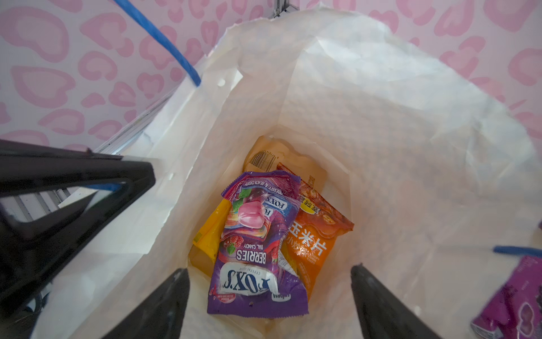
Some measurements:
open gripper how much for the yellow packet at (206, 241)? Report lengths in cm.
3.4 centimetres

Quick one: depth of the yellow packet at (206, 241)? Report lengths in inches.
10.4 inches

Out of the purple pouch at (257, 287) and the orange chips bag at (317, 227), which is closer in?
the purple pouch

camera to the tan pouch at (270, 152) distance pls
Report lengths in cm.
33.5 centimetres

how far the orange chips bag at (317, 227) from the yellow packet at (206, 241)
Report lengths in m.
0.153 metres

